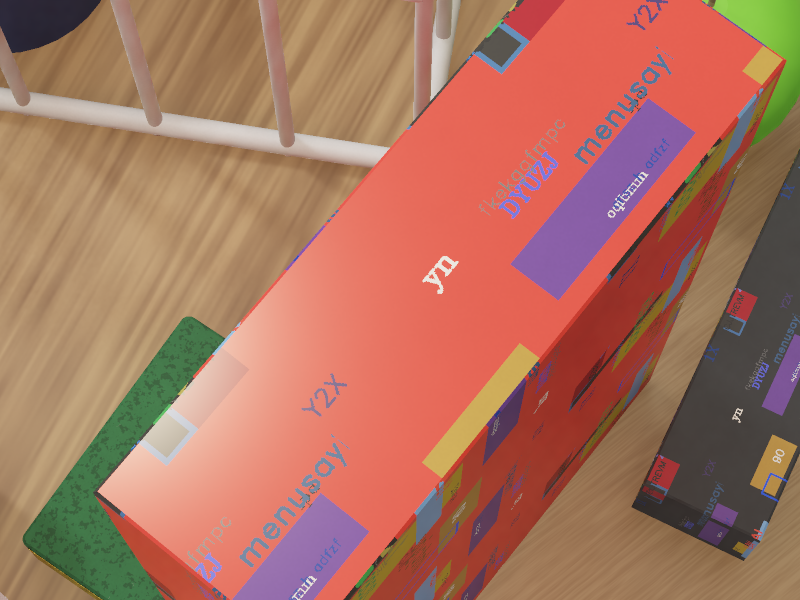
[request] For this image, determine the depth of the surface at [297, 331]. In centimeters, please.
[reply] 48.1 cm.
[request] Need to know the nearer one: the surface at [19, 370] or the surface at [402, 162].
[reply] The surface at [402, 162] is nearer.
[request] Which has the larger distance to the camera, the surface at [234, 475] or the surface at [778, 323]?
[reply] I think the surface at [778, 323].
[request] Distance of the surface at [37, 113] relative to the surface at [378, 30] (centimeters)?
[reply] Straight line: 13.6 cm.
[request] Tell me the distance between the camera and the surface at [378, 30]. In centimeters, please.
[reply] The surface at [378, 30] sits about 82.4 cm away.
